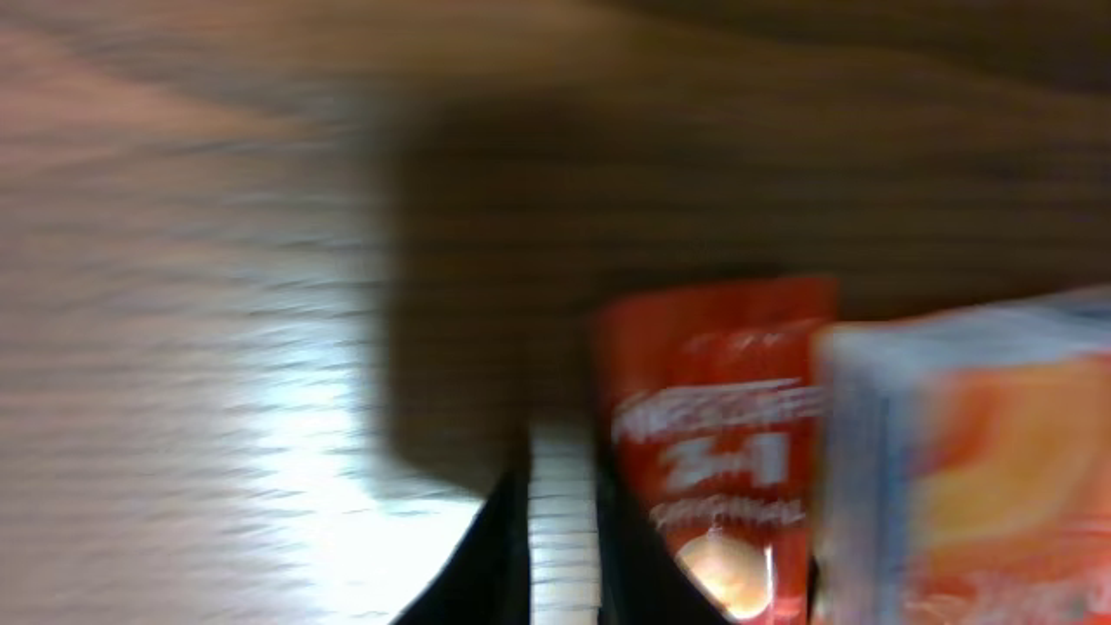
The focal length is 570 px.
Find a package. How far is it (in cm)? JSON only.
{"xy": [712, 398], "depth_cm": 8.7}
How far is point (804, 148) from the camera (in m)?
0.09
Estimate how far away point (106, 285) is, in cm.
8.3
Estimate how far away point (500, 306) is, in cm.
8.8
